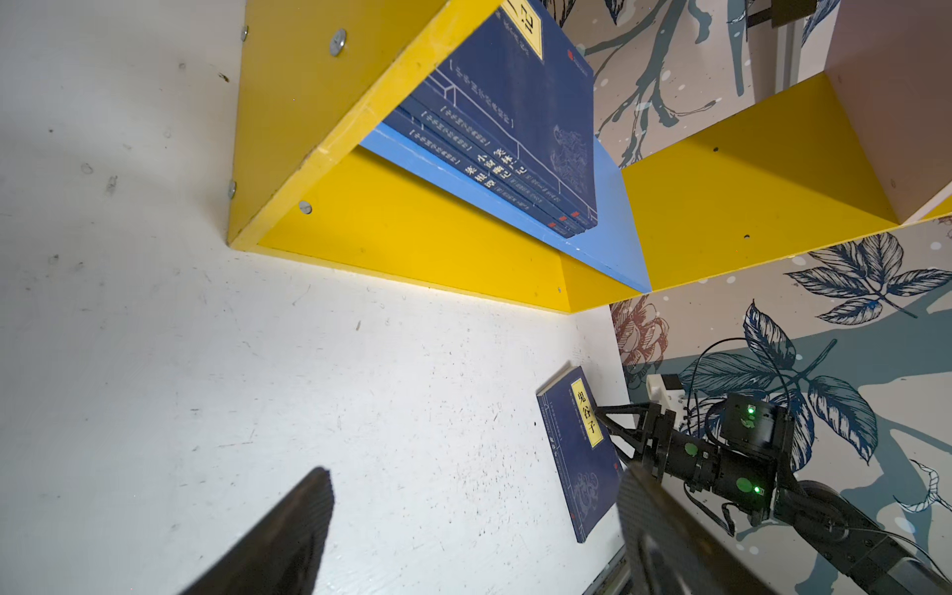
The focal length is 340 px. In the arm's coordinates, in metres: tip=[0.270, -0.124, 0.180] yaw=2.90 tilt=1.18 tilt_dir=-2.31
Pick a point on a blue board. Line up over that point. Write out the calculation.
Blue board: pixel (606, 246)
Spot straight below the gripper: (245, 483)
Offset right in the image ≈ 0.249 m
Offset up in the image ≈ 0.214 m
Image right, in the arm's axes = (cos(yaw), sin(yaw)) = (cos(2.90), sin(2.90)) = (-0.971, 0.239)
Image up, in the arm's axes = (-sin(yaw), cos(yaw)) = (-0.239, -0.971)
Move = offset right × image right + offset up × image up = 0.249 × (-0.971, 0.239) + 0.214 × (-0.239, -0.971) = (-0.293, -0.148) m
New position = tip + move = (0.270, -0.124) + (-0.293, -0.148) = (-0.023, -0.272) m
Length of the move = √((-0.293)² + (-0.148)²) = 0.328 m
Already lined up (within 0.02 m)? 0.328 ≥ 0.02, so no
